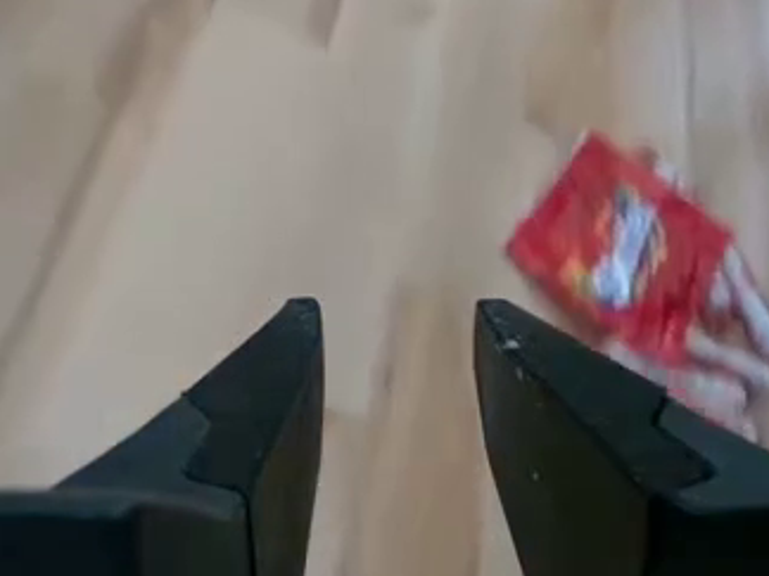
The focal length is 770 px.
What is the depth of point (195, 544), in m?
0.045
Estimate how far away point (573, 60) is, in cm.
34.6
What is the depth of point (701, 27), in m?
0.409
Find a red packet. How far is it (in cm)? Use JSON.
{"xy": [618, 245], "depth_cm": 28.8}
